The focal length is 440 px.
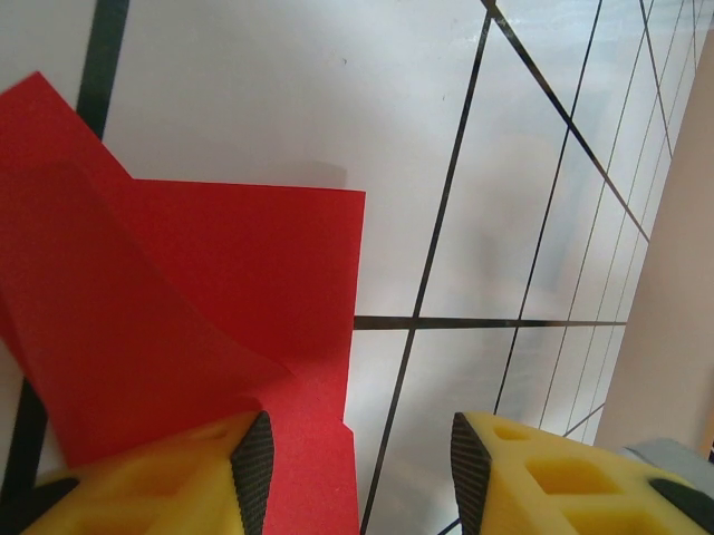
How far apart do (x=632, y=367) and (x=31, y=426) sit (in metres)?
0.65

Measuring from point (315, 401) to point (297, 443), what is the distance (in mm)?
10

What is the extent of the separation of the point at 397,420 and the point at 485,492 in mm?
76

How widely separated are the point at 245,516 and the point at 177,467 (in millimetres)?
17

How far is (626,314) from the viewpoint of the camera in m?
0.50

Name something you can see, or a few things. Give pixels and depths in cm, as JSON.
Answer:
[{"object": "red paper", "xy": [201, 301], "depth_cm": 7.9}]

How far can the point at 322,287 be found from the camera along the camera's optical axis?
0.329ft

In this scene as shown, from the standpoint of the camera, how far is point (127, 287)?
6.8 cm

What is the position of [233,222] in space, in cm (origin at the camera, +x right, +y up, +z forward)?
(-2.2, 0.9, 8.0)

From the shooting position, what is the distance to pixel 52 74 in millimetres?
56

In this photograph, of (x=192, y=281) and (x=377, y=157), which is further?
(x=377, y=157)

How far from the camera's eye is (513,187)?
0.18m

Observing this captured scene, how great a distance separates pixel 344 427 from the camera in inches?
4.60

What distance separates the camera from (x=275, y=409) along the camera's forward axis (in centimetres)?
9.6

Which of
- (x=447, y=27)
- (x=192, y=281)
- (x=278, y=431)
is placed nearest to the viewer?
(x=192, y=281)

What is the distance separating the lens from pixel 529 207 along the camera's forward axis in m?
0.20

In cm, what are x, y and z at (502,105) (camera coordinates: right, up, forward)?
(5.2, 5.8, 15.3)

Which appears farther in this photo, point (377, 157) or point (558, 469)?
point (377, 157)
